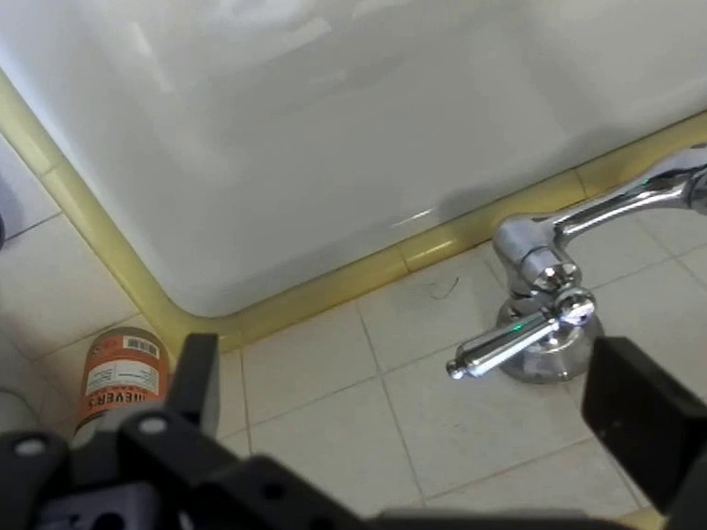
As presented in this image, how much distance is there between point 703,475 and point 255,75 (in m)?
0.44

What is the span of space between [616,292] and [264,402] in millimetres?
266

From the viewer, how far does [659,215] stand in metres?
0.54

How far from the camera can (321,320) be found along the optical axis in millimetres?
577

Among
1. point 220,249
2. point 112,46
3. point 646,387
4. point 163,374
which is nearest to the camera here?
point 646,387

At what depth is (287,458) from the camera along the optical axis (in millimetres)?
483

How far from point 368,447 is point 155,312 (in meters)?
0.21

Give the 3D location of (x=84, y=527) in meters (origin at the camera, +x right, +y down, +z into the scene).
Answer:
(-0.044, 0.043, 0.107)

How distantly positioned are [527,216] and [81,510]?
35.7 centimetres

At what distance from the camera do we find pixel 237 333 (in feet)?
1.93

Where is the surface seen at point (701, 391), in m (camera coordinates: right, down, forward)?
(0.199, 0.074, 0.422)

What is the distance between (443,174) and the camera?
0.58m

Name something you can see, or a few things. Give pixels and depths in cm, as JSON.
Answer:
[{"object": "tap", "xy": [512, 340], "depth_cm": 36.9}]

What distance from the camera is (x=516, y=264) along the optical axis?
1.344 feet

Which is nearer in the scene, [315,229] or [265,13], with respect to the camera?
[265,13]

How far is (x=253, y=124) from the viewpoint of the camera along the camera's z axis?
1.673 feet

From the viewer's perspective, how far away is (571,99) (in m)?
0.57
